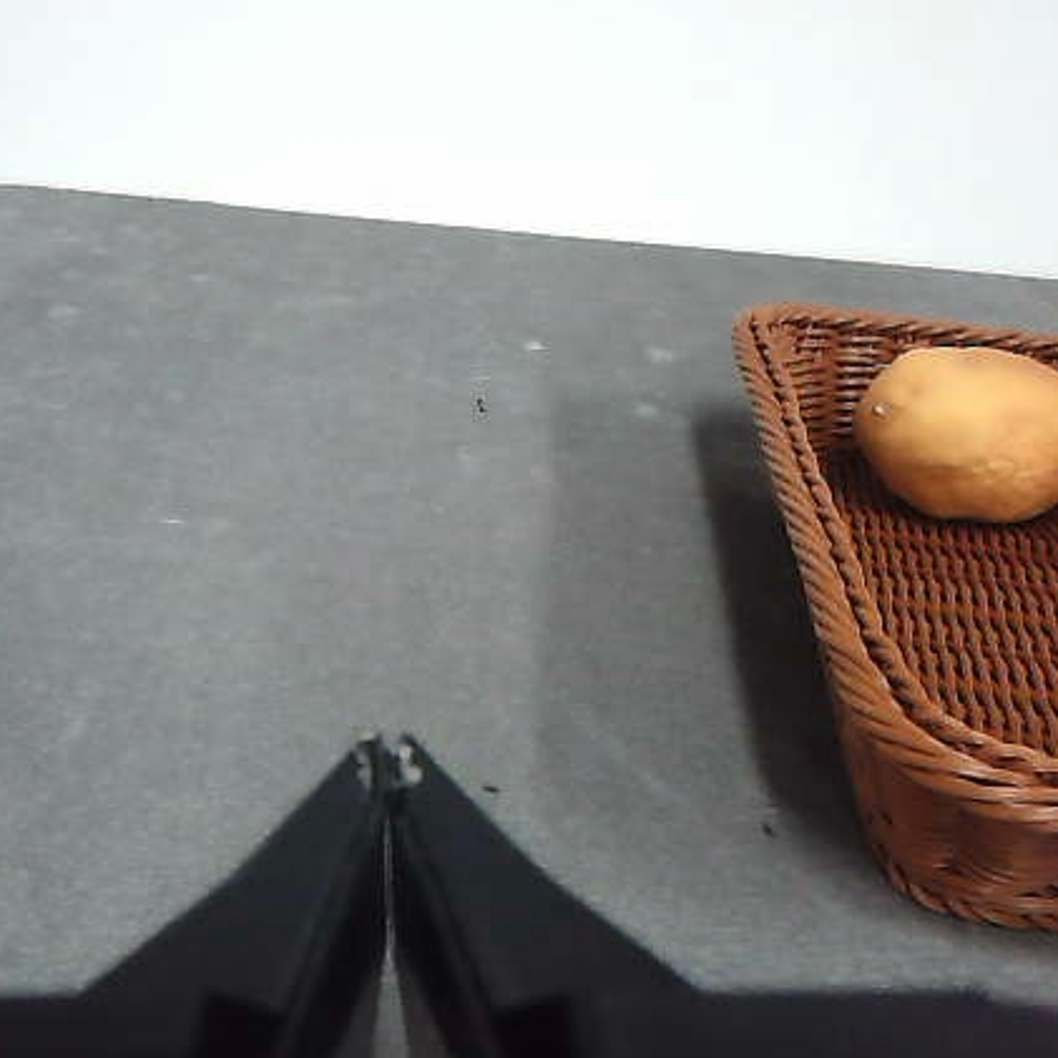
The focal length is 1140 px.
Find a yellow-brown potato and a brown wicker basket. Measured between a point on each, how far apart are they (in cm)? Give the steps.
Yellow-brown potato: at (976, 430), depth ≈ 39.0 cm
Brown wicker basket: at (998, 657), depth ≈ 35.4 cm
Difference in the image plane ≈ 7.4 cm
Depth difference = 39.0 - 35.4 = 3.6 cm
Total distance = √(difference in the image plane² + depth difference²) = √(7.4² + 3.6²) = 8.2 cm
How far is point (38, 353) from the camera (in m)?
0.514
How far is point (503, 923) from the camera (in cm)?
8.8
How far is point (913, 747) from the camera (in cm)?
25.1
